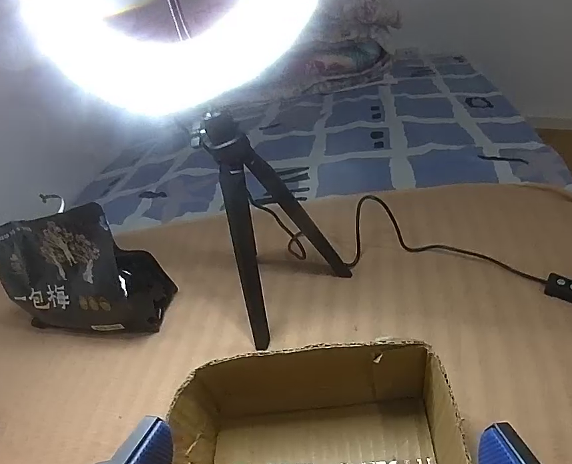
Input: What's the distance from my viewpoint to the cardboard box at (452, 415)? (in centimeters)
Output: 19.2
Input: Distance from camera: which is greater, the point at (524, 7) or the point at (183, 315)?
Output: point at (524, 7)
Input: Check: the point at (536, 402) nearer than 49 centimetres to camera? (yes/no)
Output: Yes
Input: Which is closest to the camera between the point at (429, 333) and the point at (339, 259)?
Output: point at (429, 333)
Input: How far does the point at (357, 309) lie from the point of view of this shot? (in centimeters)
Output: 36.6
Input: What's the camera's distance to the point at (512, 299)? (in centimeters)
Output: 32.8
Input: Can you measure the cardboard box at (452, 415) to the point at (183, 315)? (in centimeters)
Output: 30.1
